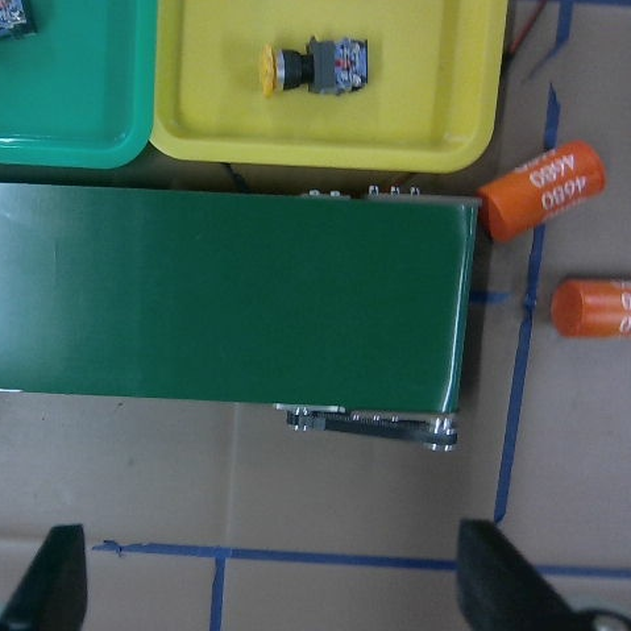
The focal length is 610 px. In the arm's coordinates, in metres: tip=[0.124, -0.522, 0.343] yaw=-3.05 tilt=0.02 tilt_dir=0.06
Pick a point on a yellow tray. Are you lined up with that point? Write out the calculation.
Yellow tray: at (423, 113)
Where the gripper would land: (248, 361)
Gap right in the picture ≈ 0.140 m
Gap up in the picture ≈ 0.183 m
Picture right, in the arm's axes = (cos(yaw), sin(yaw)) = (cos(-3.05), sin(-3.05)) = (-0.996, -0.091)
Picture up, in the arm's axes = (-sin(yaw), cos(yaw)) = (0.091, -0.996)
Move = gap right · picture right + gap up · picture up = 0.140 · (-0.996, -0.091) + 0.183 · (0.091, -0.996) = (-0.123, -0.195) m
Target = tip + move = (0.124, -0.522) + (-0.123, -0.195) = (0.001, -0.717) m
Distance to move = √((-0.123)² + (-0.195)²) = 0.231 m
Lined up (within 0.02 m)? 0.231 ≥ 0.02, so no
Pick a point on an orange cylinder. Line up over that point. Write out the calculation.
Orange cylinder: at (567, 175)
Where the gripper would land: (248, 361)
Gap right in the picture ≈ 0.233 m
Gap up in the picture ≈ 0.128 m
Picture right, in the arm's axes = (cos(yaw), sin(yaw)) = (cos(-3.05), sin(-3.05)) = (-0.996, -0.091)
Picture up, in the arm's axes = (-sin(yaw), cos(yaw)) = (0.091, -0.996)
Move = gap right · picture right + gap up · picture up = 0.233 · (-0.996, -0.091) + 0.128 · (0.091, -0.996) = (-0.220, -0.149) m
Target = tip + move = (0.124, -0.522) + (-0.220, -0.149) = (-0.096, -0.671) m
Distance to move = √((-0.220)² + (-0.149)²) = 0.266 m
Already lined up (within 0.02 m)? 0.266 ≥ 0.02, so no
